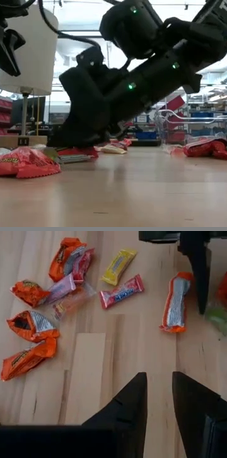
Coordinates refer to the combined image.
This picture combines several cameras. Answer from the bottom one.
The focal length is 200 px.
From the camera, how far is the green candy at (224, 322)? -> 22.1 cm.
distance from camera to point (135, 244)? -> 29.5 cm.
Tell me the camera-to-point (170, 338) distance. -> 24.6 cm.
